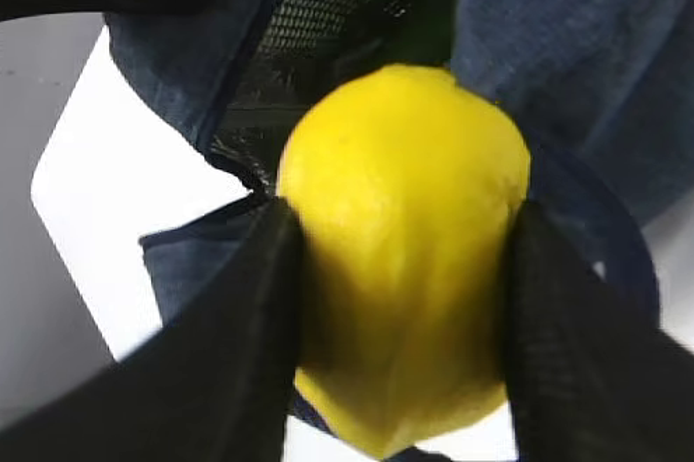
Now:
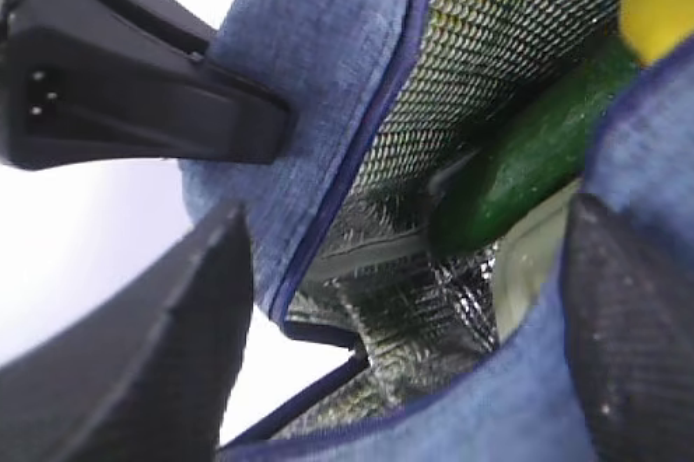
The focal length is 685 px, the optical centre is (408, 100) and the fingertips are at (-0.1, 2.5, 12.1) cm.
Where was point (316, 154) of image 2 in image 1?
[235, 8]
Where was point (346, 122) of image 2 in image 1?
out of view
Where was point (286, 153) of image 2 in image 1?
[208, 7]
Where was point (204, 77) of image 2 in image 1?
out of view
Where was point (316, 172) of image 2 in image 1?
[235, 24]
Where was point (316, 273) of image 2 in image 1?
[229, 120]
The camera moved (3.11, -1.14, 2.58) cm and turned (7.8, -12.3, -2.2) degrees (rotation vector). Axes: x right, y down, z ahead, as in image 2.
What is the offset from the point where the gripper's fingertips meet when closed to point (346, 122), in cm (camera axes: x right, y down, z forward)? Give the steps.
In image 1: out of view, so can't triangulate
Depth by eye ≈ 18.1 cm
Right of the camera = (x - centre x) * depth / focal length = (346 - 408) * 18.1 / 685 = -1.6 cm
Down from the camera = (y - centre y) * depth / focal length = (122 - 100) * 18.1 / 685 = 0.6 cm
From the fingertips = (right, down, depth) - fingertips = (-1.6, 0.6, 18.1) - (-0.1, 2.5, 12.1) = (-1.5, -1.9, 6.0) cm
Is that point where the fingertips would close? no
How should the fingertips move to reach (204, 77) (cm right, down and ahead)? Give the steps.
In image 1: out of view, so can't triangulate
Depth by eye ≈ 18.1 cm
Right of the camera = (x - centre x) * depth / focal length = (204 - 408) * 18.1 / 685 = -5.4 cm
Down from the camera = (y - centre y) * depth / focal length = (77 - 100) * 18.1 / 685 = -0.6 cm
From the fingertips = (right, down, depth) - fingertips = (-5.4, -0.6, 18.1) - (-0.1, 2.5, 12.1) = (-5.3, -3.1, 6.0) cm
Is that point where the fingertips would close? no
